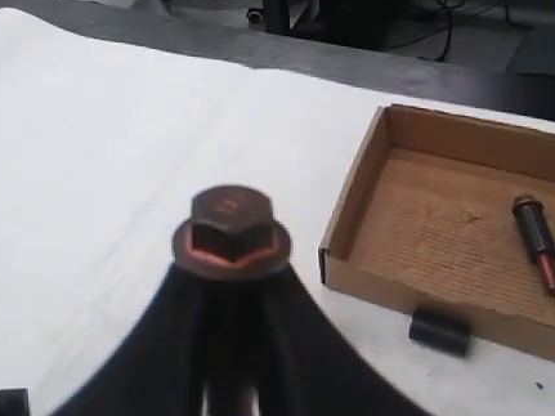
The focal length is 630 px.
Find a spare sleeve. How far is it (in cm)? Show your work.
Position in the image: (443, 331)
Edges: (435, 347), (446, 316)
Size in the image = √((446 − 435)² + (347 − 316)²) = 33 px
Physical size ≈ 2.0 cm
Distance from the camera = focal length × physical size / size in the image = 630 × 2.0 / 33 = 38.2 cm
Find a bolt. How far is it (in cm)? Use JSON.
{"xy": [231, 235], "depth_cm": 10.1}
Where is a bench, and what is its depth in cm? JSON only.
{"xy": [10, 147], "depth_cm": 57.5}
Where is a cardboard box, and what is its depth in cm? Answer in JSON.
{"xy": [460, 126], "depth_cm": 48.5}
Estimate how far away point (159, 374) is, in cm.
7.9
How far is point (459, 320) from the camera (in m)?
0.387
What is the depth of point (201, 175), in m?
0.523
